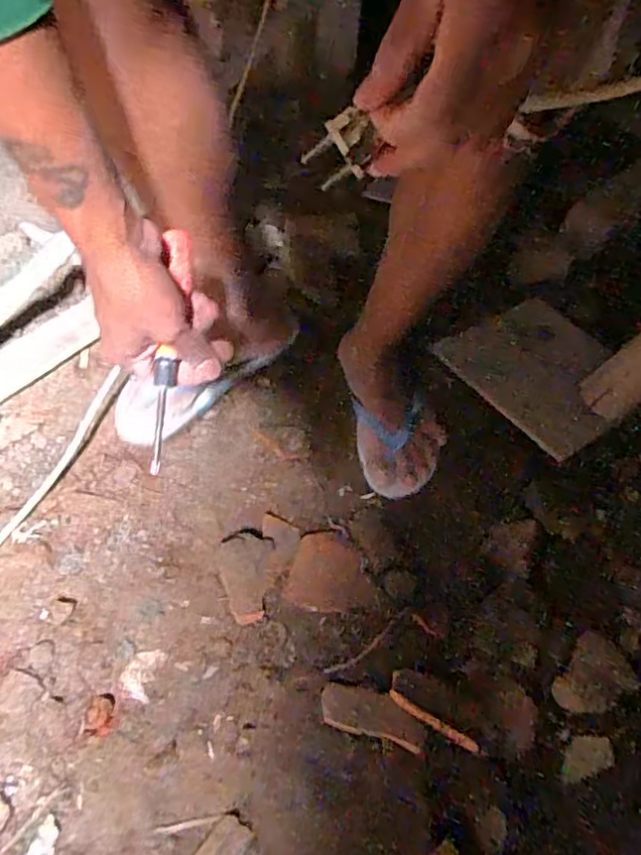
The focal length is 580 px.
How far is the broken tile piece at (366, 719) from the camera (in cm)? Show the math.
Opposite edges: (320, 699), (424, 731)
True size: about 10.2 cm
Size in pixels = sqrt((424 - 320)^2 + (731 - 699)^2) = 109 px
Depth = focal length * true size / size in pixels = 580 * 10.2 / 109 = 54.3 cm
